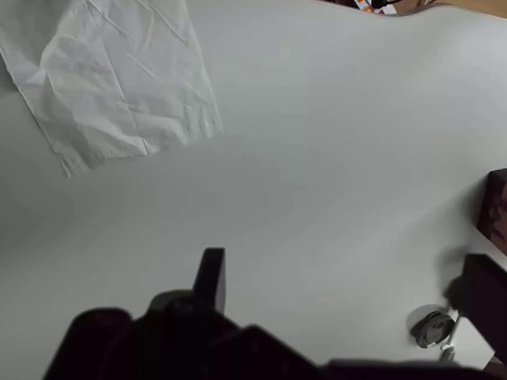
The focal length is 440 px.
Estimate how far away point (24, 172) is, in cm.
54.3
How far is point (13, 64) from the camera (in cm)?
47.1
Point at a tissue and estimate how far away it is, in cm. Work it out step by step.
Pixel: (102, 55)
Edges: (22, 96), (199, 46)
Size in pixels = √((199 − 22)² + (96 − 46)²) = 184 px
Physical size ≈ 20.5 cm
Distance from the camera = focal length × physical size ÷ size in pixels = 440 × 20.5 ÷ 184 = 49.0 cm
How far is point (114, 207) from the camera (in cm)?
59.8
